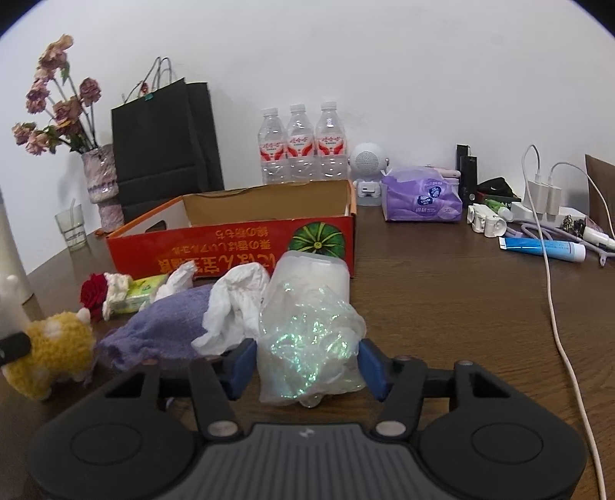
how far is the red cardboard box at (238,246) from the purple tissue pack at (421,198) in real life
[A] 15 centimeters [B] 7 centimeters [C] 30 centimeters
C
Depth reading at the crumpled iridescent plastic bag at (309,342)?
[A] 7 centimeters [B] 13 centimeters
B
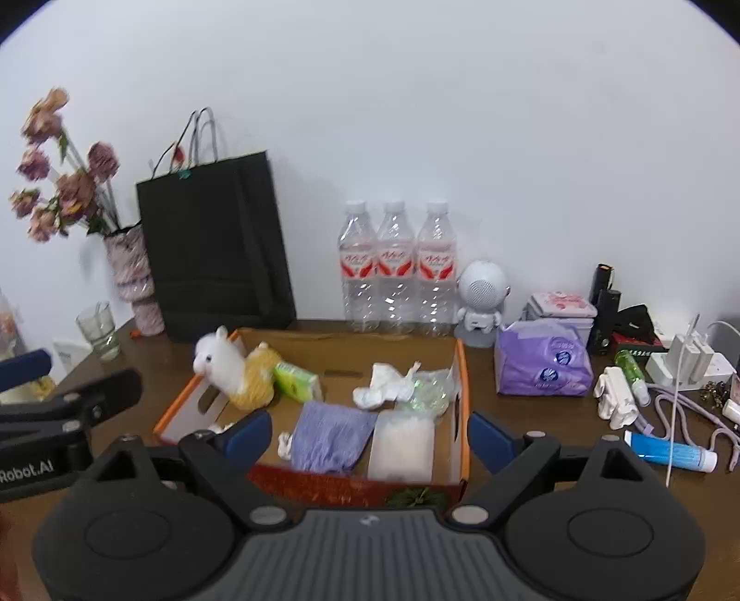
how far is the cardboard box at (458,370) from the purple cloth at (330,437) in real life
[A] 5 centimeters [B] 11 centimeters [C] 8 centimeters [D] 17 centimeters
D
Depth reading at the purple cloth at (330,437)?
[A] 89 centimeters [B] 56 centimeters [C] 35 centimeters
C
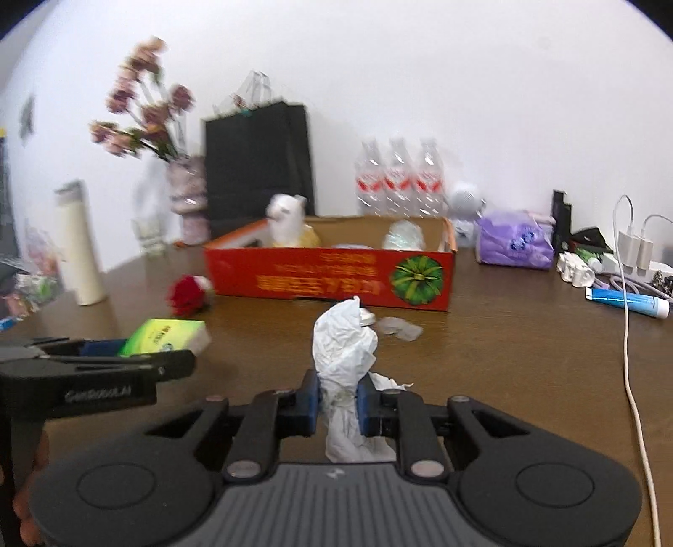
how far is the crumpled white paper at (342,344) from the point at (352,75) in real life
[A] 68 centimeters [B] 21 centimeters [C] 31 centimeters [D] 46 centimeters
A
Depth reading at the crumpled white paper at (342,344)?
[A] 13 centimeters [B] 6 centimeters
A
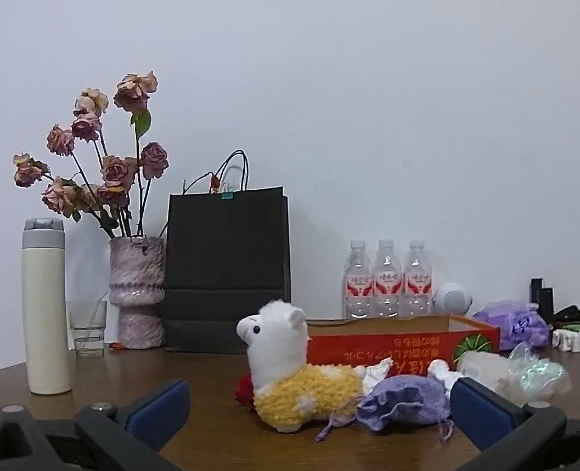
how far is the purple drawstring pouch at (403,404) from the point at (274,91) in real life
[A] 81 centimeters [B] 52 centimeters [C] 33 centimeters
A
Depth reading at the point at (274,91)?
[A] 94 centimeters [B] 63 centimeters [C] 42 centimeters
A
